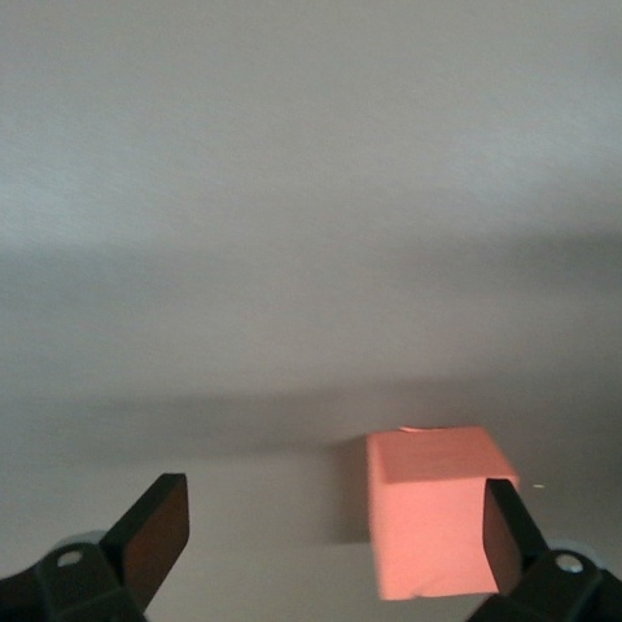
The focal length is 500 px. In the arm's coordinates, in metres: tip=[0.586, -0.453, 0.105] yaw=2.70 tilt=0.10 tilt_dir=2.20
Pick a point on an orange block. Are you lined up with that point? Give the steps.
Orange block: pixel (429, 473)
Spot straight below the gripper: (331, 405)
Gap right in the image ≈ 0.043 m
Gap up in the image ≈ -0.016 m
Image right, in the arm's axes = (cos(yaw), sin(yaw)) = (cos(2.70), sin(2.70)) = (-0.904, 0.427)
Image up, in the arm's axes = (-sin(yaw), cos(yaw)) = (-0.427, -0.904)
Move = gap right × image right + gap up × image up = 0.043 × (-0.904, 0.427) + (-0.016) × (-0.427, -0.904) = (-0.032, 0.033) m
New position = tip + move = (0.586, -0.453) + (-0.032, 0.033) = (0.554, -0.420) m
Length of the move = √((-0.032)² + 0.033²) = 0.046 m
Lined up (within 0.02 m)? 0.046 ≥ 0.02, so no
